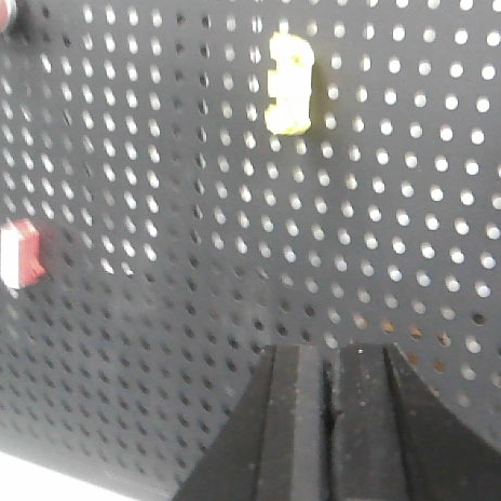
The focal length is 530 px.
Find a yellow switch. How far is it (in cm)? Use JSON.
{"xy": [287, 82], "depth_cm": 27.6}
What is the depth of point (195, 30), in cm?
31.6
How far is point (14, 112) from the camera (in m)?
0.365
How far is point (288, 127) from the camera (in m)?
0.282
